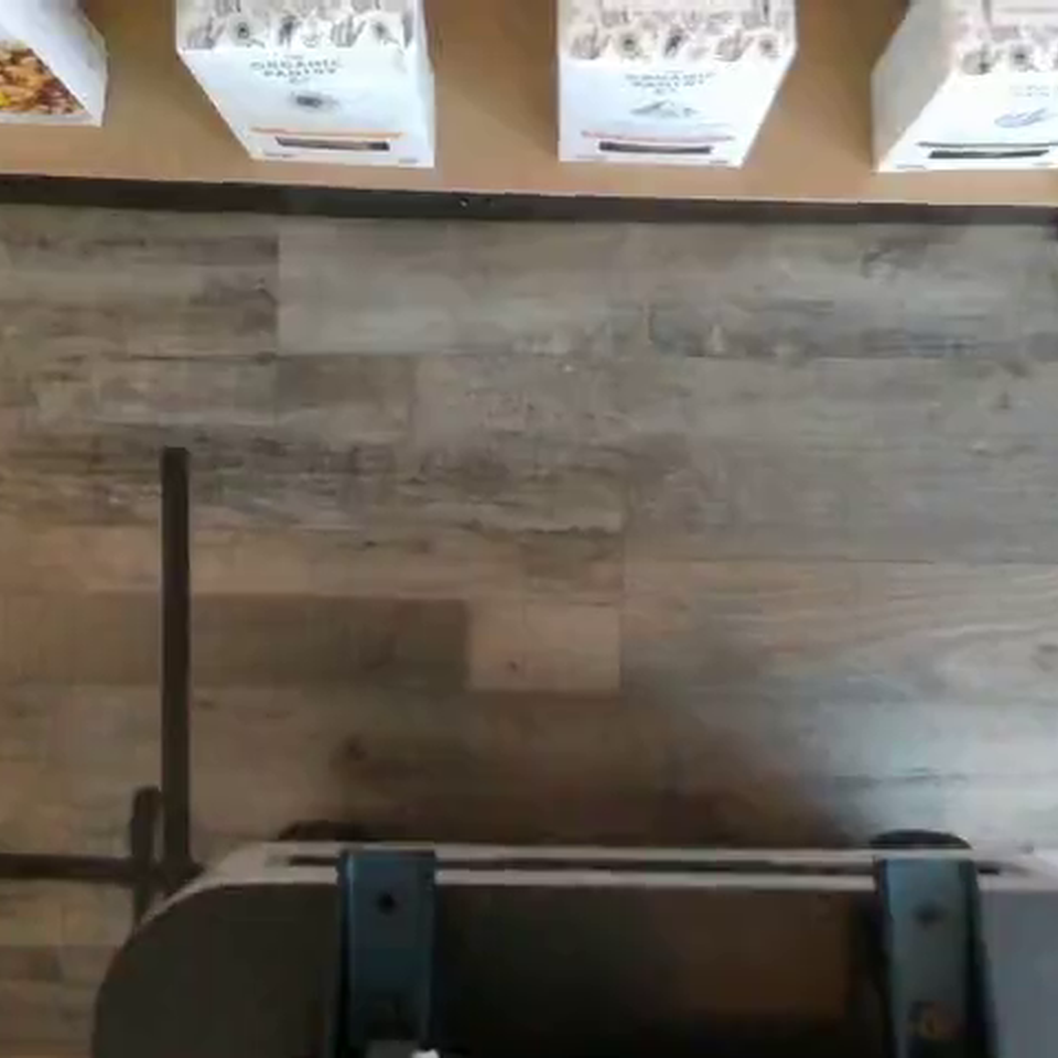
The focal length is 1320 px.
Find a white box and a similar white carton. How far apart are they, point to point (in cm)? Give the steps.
White box: pixel (981, 82), depth ≈ 69.9 cm
Similar white carton: pixel (668, 82), depth ≈ 71.6 cm
Gap across the image ≈ 16.2 cm
Depth gap = 71.6 − 69.9 = 1.7 cm
Distance = √(gap across the image² + depth gap²) = √(16.2² + 1.7²) = 16.3 cm
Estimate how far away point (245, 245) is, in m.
0.947
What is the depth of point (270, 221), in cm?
94.8
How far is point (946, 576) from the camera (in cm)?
92.9
